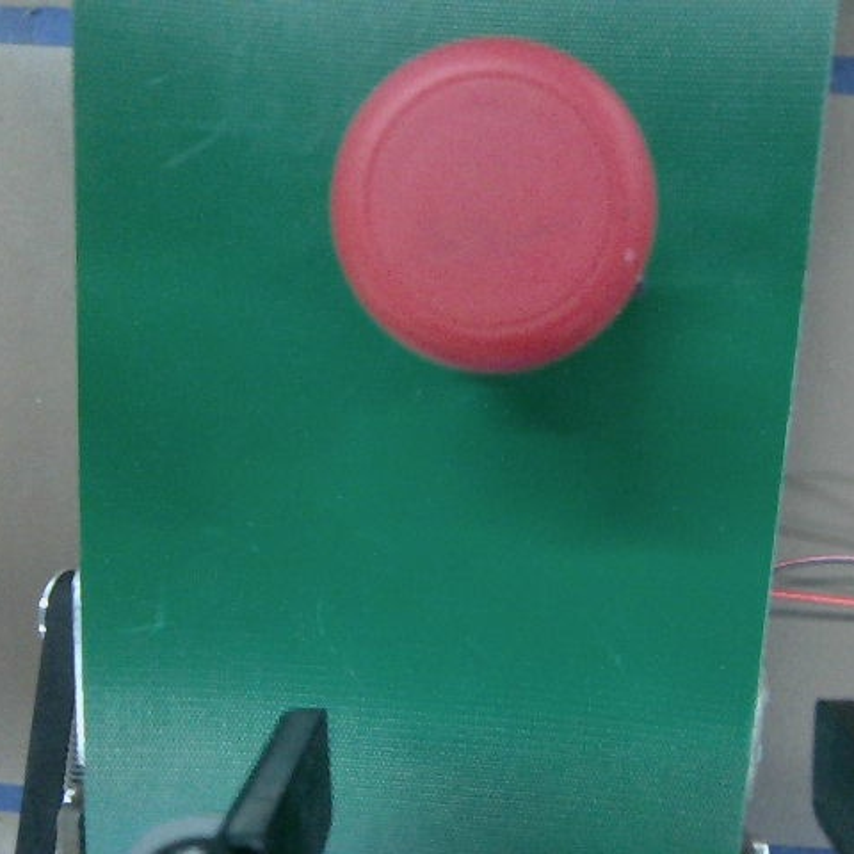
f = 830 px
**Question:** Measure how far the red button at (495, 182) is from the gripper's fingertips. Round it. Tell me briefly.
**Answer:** Around 10 centimeters to the red button at (495, 182).

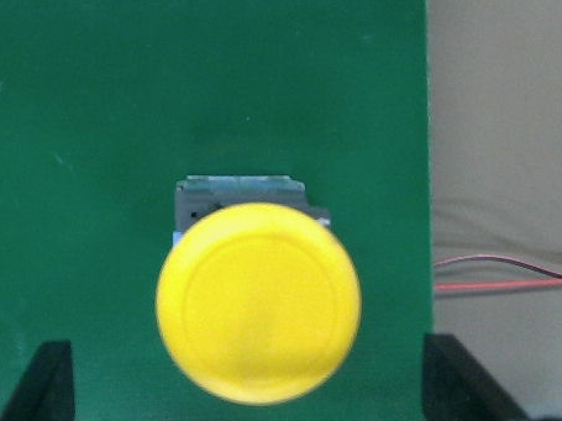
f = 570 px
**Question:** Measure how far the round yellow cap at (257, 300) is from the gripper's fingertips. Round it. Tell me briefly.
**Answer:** Around 3 centimeters to the round yellow cap at (257, 300).

